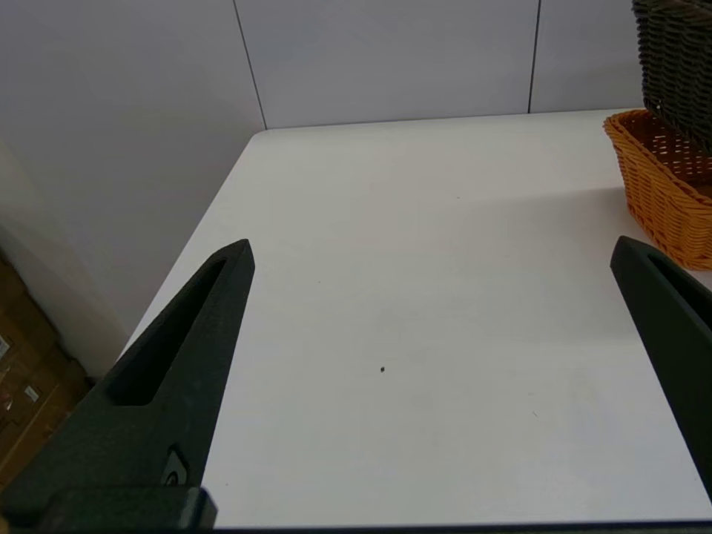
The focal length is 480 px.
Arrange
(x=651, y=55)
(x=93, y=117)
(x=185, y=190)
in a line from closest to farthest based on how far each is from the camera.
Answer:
(x=651, y=55) → (x=93, y=117) → (x=185, y=190)

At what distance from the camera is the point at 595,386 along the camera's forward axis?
1.074 feet

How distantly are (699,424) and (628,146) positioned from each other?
0.408 metres

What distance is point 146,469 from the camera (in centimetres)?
6.9

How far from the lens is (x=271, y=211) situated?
55.2cm

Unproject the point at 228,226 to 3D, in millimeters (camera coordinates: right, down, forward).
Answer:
(-137, -44, 537)

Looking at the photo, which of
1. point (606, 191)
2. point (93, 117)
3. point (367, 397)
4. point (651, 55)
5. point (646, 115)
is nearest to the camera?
point (367, 397)

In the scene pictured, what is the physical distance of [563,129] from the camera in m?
0.636

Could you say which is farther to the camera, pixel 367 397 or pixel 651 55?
pixel 651 55

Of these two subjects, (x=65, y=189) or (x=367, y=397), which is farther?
(x=65, y=189)

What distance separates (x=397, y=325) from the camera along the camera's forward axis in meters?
0.397

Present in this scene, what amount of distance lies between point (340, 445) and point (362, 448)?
0.049ft

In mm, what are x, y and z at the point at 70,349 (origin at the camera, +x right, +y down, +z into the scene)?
(-600, 176, 1070)

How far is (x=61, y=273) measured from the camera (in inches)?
36.44

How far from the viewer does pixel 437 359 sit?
36.4 cm

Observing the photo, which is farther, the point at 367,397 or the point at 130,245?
the point at 130,245

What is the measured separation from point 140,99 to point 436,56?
0.417 m

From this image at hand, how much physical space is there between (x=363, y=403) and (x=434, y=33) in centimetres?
50.4

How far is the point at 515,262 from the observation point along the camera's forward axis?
439 millimetres

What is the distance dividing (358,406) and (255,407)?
0.246ft

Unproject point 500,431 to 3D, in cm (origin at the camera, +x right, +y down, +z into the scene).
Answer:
(9.8, 11.1, 31.1)

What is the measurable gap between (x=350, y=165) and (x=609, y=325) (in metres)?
0.369

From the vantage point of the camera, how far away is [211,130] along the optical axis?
0.729 metres
